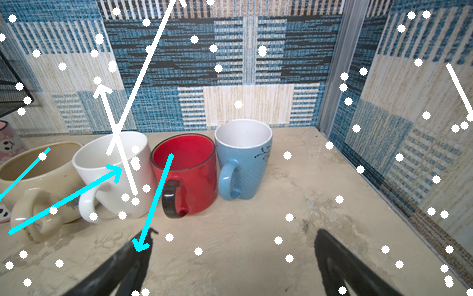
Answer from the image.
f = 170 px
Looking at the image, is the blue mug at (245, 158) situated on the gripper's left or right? right
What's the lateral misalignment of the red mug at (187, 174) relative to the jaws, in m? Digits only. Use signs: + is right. -0.054
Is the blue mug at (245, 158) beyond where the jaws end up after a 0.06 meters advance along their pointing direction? Yes
